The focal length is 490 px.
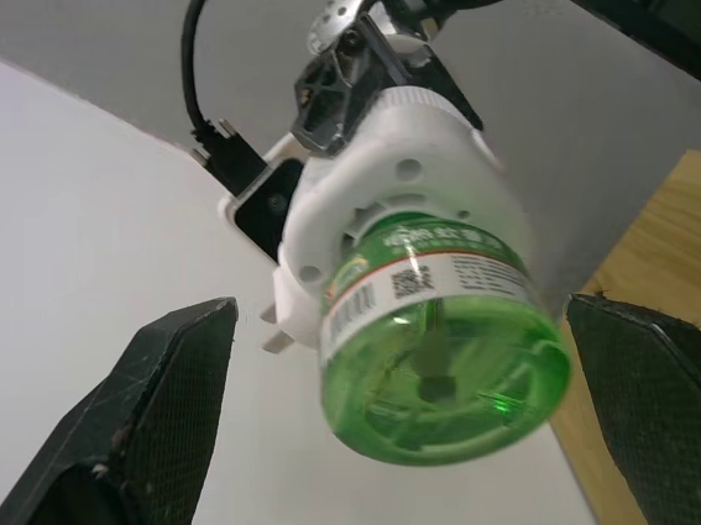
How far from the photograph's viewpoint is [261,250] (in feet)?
0.69

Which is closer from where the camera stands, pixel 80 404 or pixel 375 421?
pixel 80 404

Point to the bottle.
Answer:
(445, 360)

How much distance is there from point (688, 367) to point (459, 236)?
45 mm

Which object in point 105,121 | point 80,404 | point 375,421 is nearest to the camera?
point 80,404

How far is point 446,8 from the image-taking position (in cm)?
26.3

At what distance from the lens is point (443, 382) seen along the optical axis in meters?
0.09

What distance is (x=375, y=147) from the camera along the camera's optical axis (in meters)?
0.11

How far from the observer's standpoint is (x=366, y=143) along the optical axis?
117 mm

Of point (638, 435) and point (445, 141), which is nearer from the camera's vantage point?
point (638, 435)

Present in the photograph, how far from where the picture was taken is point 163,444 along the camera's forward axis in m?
0.07

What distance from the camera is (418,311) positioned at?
8.1cm

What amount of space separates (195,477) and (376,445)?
0.04m

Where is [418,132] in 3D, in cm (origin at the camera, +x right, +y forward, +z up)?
(1.6, 11.3, 3.0)

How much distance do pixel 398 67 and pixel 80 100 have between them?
0.61 metres

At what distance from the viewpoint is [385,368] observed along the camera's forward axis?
8.7 centimetres

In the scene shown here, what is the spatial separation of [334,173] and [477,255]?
0.05m

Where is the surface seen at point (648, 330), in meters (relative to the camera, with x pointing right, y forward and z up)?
(0.047, 0.076, -0.011)
